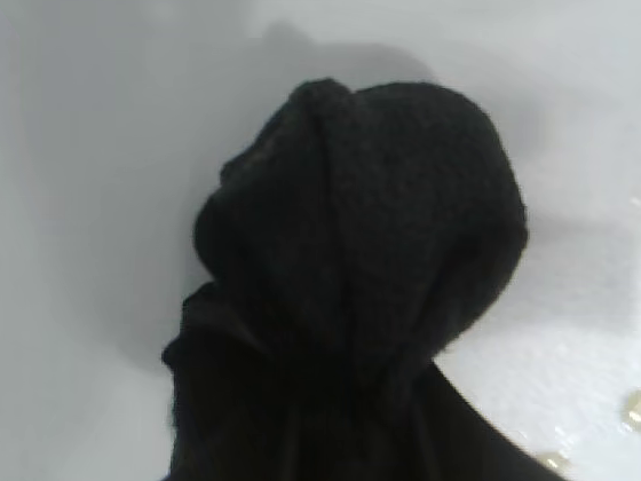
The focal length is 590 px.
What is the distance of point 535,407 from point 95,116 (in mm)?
127

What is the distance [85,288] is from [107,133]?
0.038 metres

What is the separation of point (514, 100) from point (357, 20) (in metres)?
0.040

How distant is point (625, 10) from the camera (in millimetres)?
125

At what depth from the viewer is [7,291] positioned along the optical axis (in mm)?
147

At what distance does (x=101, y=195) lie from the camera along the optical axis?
13.8 centimetres

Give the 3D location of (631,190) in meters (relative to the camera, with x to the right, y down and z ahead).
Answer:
(0.072, -0.012, 0.135)

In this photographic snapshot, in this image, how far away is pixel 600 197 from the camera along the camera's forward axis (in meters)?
0.136

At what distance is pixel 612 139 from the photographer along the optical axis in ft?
0.435

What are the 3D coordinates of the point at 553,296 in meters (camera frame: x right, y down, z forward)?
(0.057, 0.013, 0.142)

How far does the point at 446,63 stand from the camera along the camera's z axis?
131 millimetres

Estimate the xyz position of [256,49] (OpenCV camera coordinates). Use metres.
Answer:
(-0.014, -0.043, 0.132)

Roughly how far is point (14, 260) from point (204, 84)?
0.207 ft

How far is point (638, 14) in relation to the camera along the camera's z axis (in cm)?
12.6

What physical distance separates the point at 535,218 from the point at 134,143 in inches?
3.72

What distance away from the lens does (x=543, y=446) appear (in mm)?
151

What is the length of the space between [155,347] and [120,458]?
0.108 ft

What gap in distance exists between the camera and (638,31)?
12.6 cm
